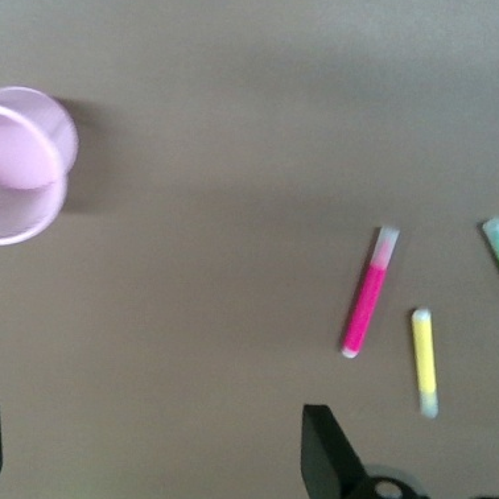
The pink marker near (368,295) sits 339 millimeters from the gripper's fingertips.
